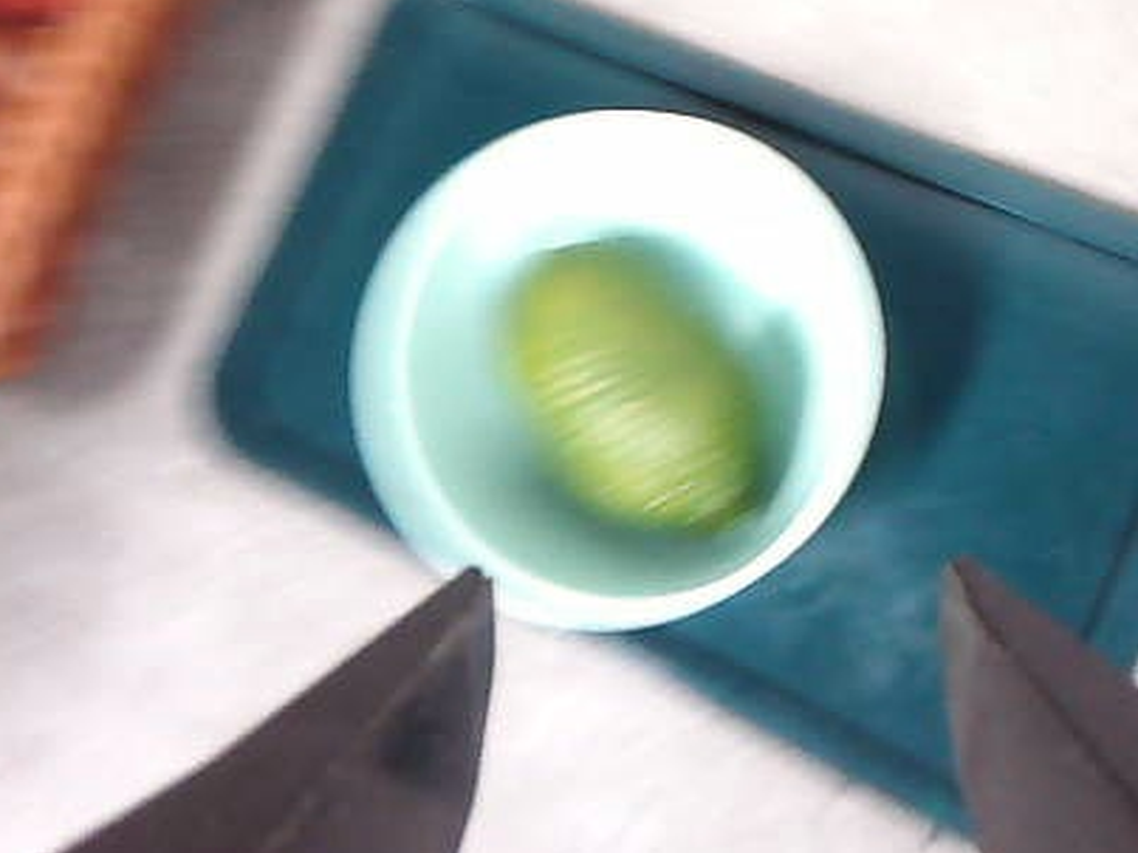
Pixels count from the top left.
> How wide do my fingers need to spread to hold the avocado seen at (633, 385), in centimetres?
5.3 centimetres.
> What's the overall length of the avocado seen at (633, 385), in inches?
3.0 inches.
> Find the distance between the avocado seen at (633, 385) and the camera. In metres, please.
0.298 metres.
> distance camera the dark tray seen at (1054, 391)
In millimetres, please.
329 millimetres.
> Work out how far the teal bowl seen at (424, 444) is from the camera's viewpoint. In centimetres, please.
30.9 centimetres.
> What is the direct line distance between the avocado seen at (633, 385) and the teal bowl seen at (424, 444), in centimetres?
5.5 centimetres.
